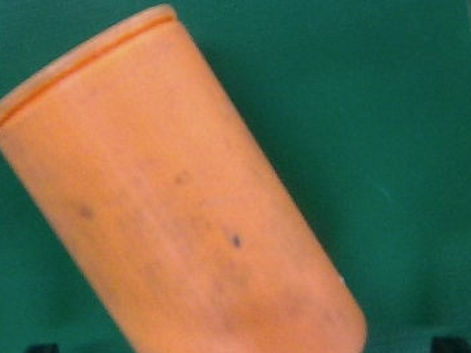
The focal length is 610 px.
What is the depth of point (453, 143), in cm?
14.6
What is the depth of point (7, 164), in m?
0.147
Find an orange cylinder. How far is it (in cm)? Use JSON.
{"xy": [124, 139], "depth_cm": 11.4}
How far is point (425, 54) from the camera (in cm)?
14.4
